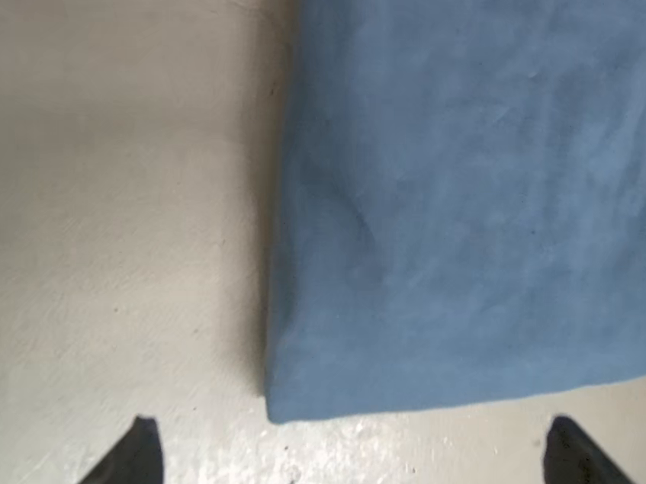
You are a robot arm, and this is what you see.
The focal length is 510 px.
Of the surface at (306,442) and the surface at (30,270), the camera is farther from the surface at (306,442).
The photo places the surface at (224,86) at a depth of 15.5 cm.
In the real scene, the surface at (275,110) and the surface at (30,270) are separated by 7.8 cm, point to point.
